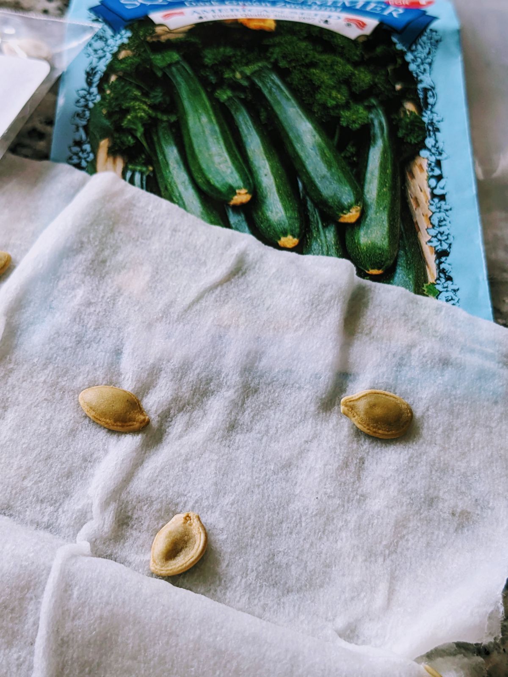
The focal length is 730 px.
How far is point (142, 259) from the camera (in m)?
0.14
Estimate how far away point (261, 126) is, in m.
0.16
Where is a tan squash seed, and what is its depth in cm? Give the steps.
Location: (378, 413)
Edges: (340, 402), (410, 422)
Span in pixels = √((410 − 340)² + (422 − 402)²) = 73 px
True span ≈ 1.2 cm
Distance = focal length × true span ÷ span in pixels = 730 × 1.2 ÷ 73 = 12.0 cm
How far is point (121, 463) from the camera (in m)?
0.12
